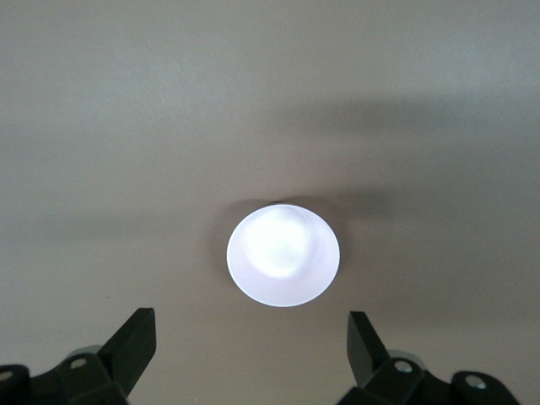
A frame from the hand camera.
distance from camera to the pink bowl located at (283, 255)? roughly 15.1 inches
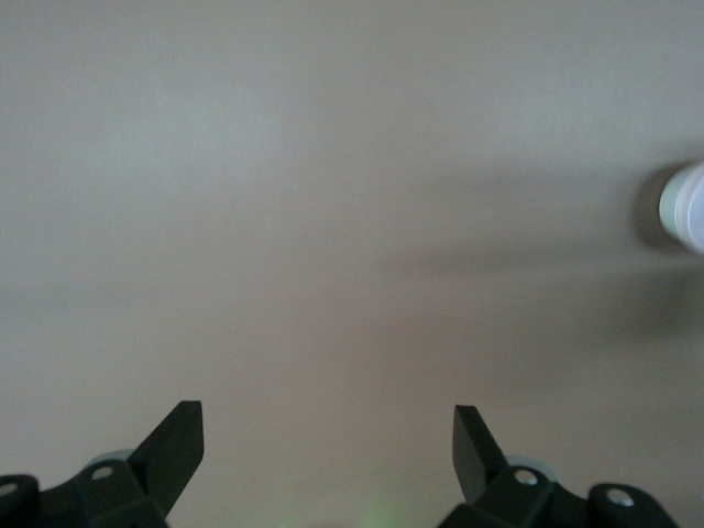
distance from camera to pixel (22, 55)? roughly 19.8 inches
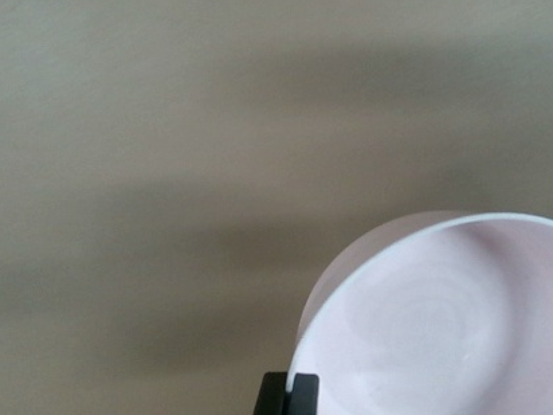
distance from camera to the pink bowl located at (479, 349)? roughly 7.2 inches
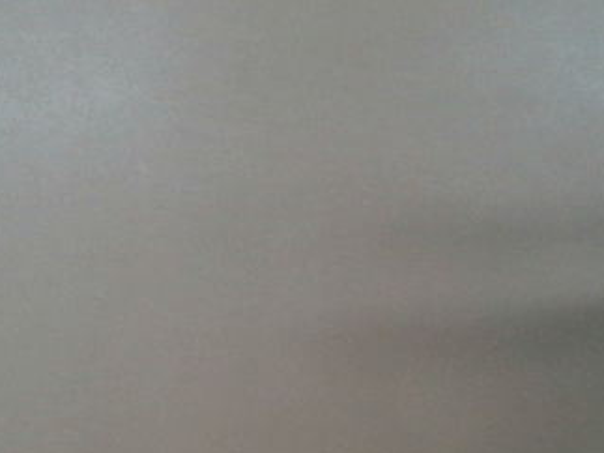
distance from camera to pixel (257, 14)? roughly 23.3 inches
